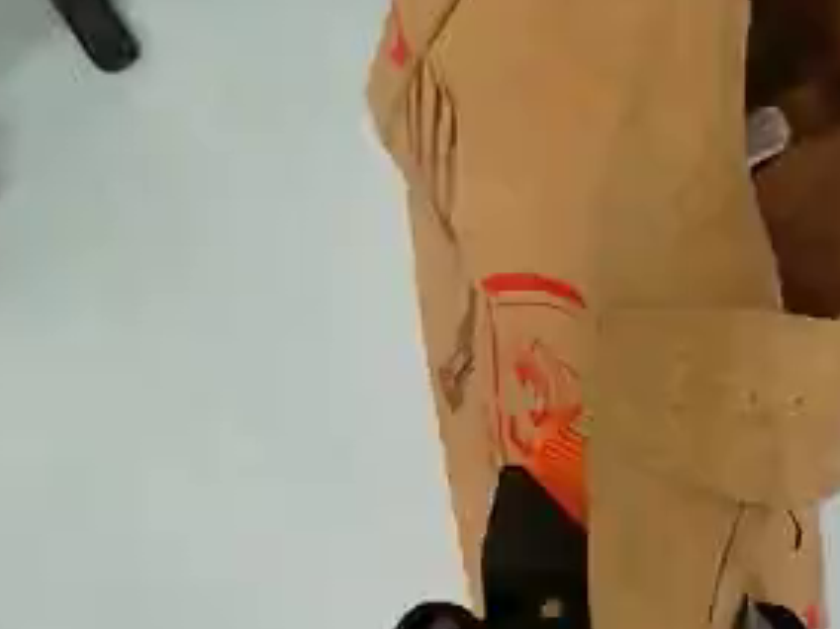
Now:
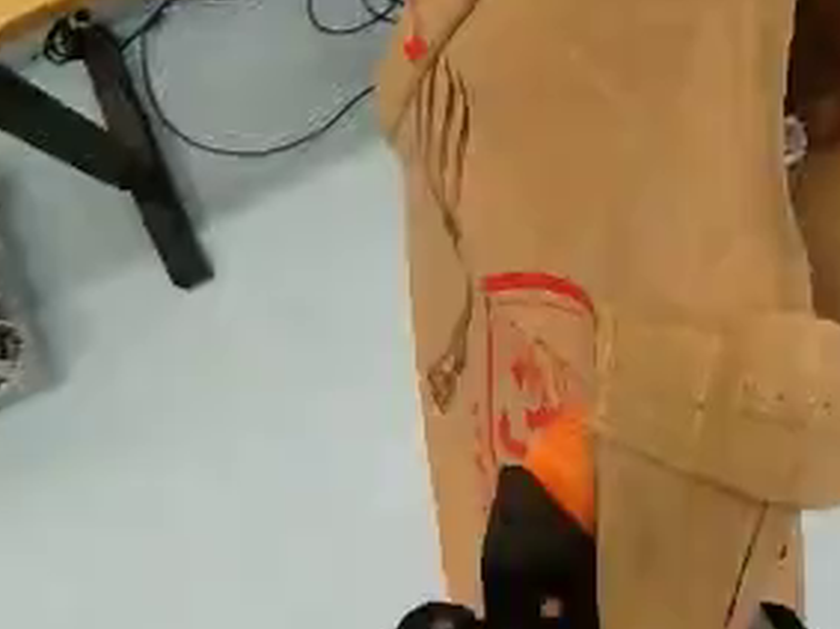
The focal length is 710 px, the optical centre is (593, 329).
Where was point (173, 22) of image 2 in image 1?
out of view
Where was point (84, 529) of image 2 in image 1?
[60, 358]
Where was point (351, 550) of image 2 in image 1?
[354, 370]
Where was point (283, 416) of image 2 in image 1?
[255, 223]
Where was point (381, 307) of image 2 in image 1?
[352, 81]
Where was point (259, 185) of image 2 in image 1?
out of view
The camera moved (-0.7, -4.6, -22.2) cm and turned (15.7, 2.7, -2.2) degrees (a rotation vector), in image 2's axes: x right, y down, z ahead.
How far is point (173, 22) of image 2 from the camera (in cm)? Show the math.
Same point in image 1: out of view, so can't triangulate
Depth ≈ 141.5 cm
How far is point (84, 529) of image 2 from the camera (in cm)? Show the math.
Same point in image 1: (60, 358)
Lens distortion: small
Without the rotation = (60, 358) rotated by (-15.7, -2.7, 2.2) degrees = (-27, 542)
Disparity in x = -27 - 84 = -111 px
Pixels from centre = -27 - 593 = -620 px
Depth = (focal length * move right - pixels from centre * move ahead) / disparity = (710 * (-0.7) - (-620) * (-22.2)) / (-111) = (-497 - 13764) / (-111) = -14261 / (-111) = 128.5 cm
